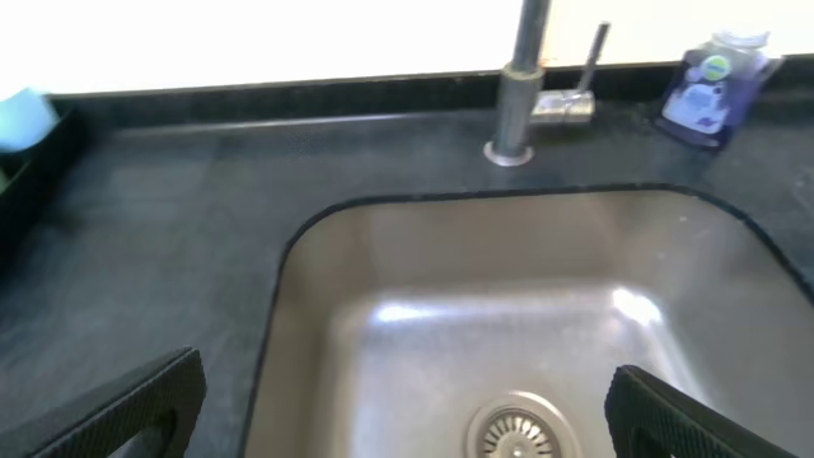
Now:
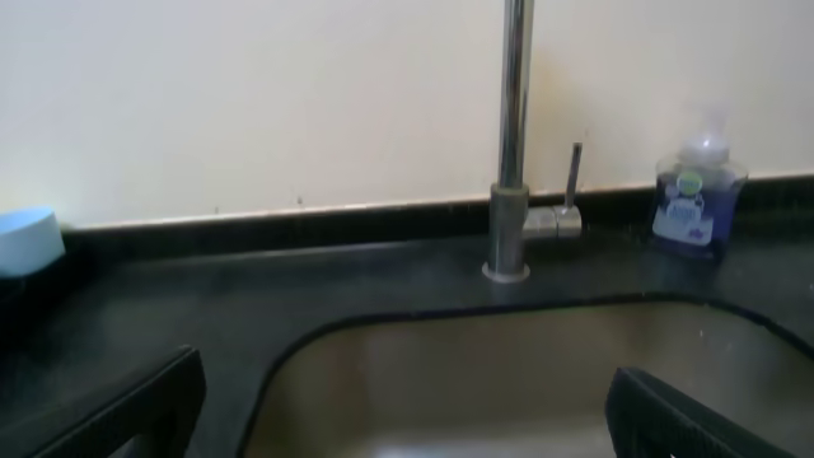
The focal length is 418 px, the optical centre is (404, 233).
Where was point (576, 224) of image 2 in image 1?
[586, 111]
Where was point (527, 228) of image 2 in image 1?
[535, 113]
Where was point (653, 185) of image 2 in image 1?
[677, 61]
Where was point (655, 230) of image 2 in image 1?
[665, 114]
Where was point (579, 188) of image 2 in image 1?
[597, 63]
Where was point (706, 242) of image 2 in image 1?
[713, 131]
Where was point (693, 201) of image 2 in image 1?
[713, 88]
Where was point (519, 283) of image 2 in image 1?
[521, 166]
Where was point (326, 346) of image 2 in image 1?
[333, 225]
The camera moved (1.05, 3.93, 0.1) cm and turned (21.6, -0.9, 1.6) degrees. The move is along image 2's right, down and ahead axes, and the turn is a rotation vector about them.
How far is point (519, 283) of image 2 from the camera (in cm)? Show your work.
In image 1: (521, 166)
Lens distortion: small
Without the rotation = (521, 166) rotated by (-21.6, 0.9, -1.6) degrees = (530, 322)
Parallax in y = 322 - 283 = 39 px
Pixels from centre = 322 - 233 = 89 px
Depth = (focal length * move down - pixels from centre * move ahead) / parallax = (418 * 3.93 - 89 * 0.1) / 39 = (1642.74 - 8.9) / 39 = 1633.84 / 39 = 41.9 cm
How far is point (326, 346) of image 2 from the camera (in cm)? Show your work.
In image 1: (333, 225)
Lens distortion: small
Without the rotation = (333, 225) rotated by (-21.6, 0.9, -1.6) degrees = (337, 391)
Parallax in y = 391 - 346 = 45 px
Pixels from centre = 391 - 233 = 158 px
Depth = (focal length * move down - pixels from centre * move ahead) / parallax = (418 * 3.93 - 158 * 0.1) / 45 = (1642.74 - 15.8) / 45 = 1626.94 / 45 = 36.2 cm
